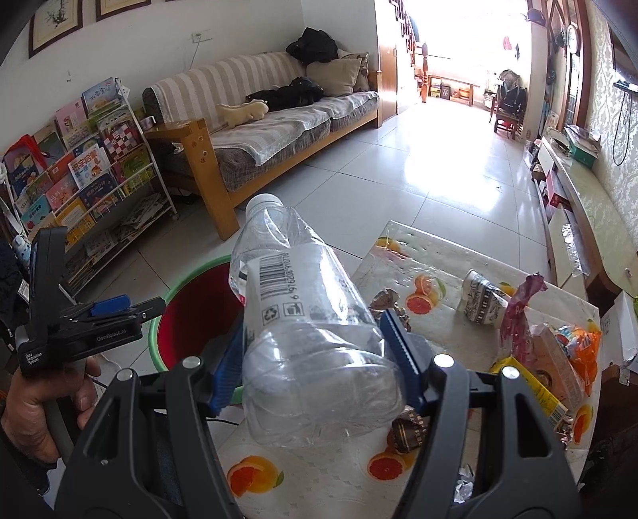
- Point (x=137, y=185) vs the tabletop seen at (x=399, y=248): is the first one nearer the camera? Answer yes or no.
- No.
- Work out how far the empty plastic bottle seen at (x=303, y=315) is from the camera's viewpoint. Reply in plain English.
- Roughly 89 millimetres.
- Is point (x=113, y=252) farther from the camera than point (x=426, y=178), or is it the other way around? Reply in plain English.
- The farther one is point (x=426, y=178).
